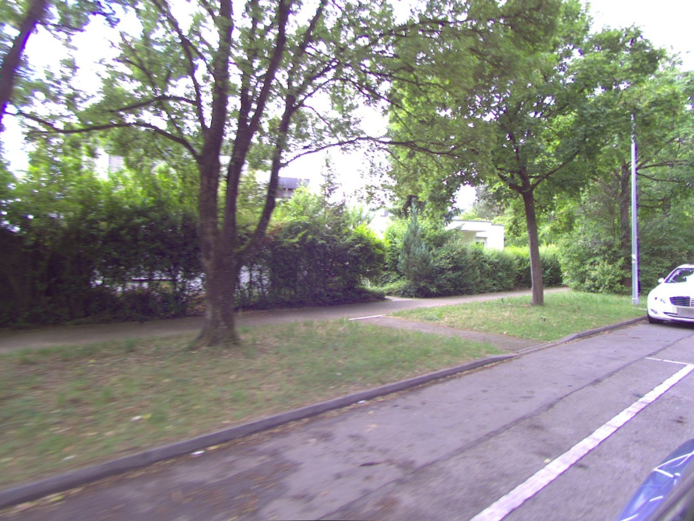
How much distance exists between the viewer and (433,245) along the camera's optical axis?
1851cm

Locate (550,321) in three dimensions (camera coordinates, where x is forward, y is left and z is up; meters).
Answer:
(9.64, -4.40, -1.28)

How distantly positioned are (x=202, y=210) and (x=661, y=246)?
1935 centimetres

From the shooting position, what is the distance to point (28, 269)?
8.46 meters

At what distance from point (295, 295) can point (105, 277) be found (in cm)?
513

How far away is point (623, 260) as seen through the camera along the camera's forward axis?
17.3m

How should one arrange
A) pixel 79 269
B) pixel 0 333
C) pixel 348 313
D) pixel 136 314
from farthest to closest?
pixel 348 313
pixel 136 314
pixel 79 269
pixel 0 333

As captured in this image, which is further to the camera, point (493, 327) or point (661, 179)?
point (661, 179)

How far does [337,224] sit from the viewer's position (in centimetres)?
1376

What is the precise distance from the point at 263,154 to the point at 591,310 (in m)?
9.50

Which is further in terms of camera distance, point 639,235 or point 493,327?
point 639,235

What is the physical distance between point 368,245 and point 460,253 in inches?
235

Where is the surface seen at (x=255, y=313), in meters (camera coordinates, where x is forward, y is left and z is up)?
(11.04, 2.37, -1.32)

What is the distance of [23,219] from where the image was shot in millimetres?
8638

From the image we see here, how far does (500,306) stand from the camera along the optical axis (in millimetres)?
12003

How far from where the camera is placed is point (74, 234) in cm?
865

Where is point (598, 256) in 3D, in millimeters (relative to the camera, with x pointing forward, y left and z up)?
(18277, -10268, 170)

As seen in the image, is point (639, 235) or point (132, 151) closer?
point (132, 151)

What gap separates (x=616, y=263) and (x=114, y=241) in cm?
1781

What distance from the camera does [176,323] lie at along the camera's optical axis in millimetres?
9289

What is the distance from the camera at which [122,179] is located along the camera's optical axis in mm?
10202

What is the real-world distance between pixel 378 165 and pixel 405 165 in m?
0.59

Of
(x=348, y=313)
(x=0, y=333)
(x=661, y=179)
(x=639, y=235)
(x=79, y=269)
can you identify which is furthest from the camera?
(x=661, y=179)
